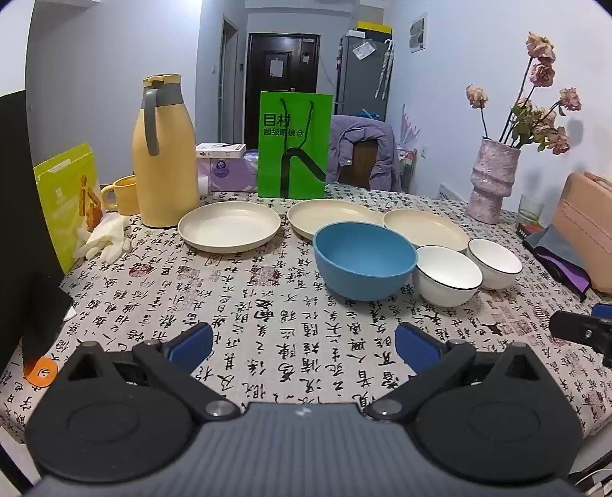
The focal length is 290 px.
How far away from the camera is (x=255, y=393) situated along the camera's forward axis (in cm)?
25.9

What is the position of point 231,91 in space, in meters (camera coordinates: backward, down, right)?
(-3.627, -2.395, -1.078)

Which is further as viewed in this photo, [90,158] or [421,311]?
[90,158]

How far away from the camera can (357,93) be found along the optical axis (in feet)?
9.016

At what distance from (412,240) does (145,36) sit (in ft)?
10.322

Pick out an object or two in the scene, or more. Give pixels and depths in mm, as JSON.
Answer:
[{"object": "yellow mug", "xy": [124, 194], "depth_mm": 559}, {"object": "calligraphy tablecloth", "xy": [268, 306], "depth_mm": 374}, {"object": "green paper bag", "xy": [293, 145], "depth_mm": 650}, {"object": "yellow thermos jug", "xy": [162, 153], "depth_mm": 463}, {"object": "blue bowl", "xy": [363, 260], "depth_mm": 445}]

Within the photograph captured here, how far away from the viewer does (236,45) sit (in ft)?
10.814

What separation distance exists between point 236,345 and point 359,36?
3.290m

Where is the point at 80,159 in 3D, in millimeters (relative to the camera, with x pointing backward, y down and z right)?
(-411, -186, -439)

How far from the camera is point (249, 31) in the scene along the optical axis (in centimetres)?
364.1

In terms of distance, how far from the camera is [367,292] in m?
0.349

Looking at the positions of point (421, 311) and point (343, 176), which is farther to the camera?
point (343, 176)

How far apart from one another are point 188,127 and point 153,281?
1.016ft

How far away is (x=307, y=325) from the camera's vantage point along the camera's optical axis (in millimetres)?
350

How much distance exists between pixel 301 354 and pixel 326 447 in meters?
0.276

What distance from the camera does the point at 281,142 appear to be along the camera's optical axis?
64.7 centimetres

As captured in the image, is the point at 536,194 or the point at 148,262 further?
the point at 536,194

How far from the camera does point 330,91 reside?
4231mm
